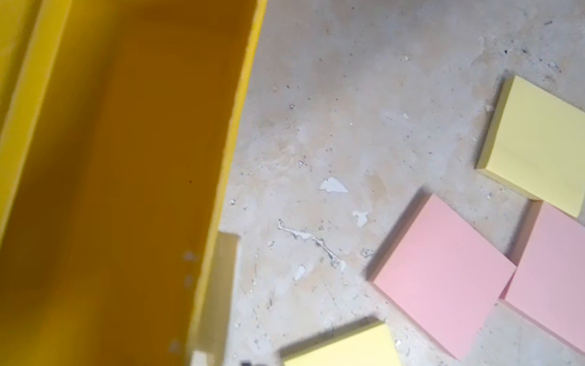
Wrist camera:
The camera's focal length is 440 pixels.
**please estimate depth for the spot at pixel (340, 29)
1: 21.7 inches
2: 9.1 inches
3: 33.6 inches
4: 14.1 inches**
4

**How far off is the spot at pixel (484, 337) from whoever took this picture?
1: 8.5 inches
2: 14.3 inches
3: 5.1 inches**
2

**The spot at pixel (371, 16): less than 10 inches from camera?
1: Yes
2: No**
2

**In three-dimensional space, how far apart are the spot at pixel (484, 337) and the spot at pixel (340, 29)?
1: 1.9 inches
2: 5.5 inches
3: 3.2 inches
4: 9.4 inches**
4

**what is distance of the spot at pixel (359, 69) to the camera
1: 14.1 inches
2: 6.8 inches**
1

**How far off is the spot at pixel (422, 54) from whoever took this picture?
1: 32.0 inches
2: 14.7 inches
3: 6.8 inches
4: 69.3 inches**
2

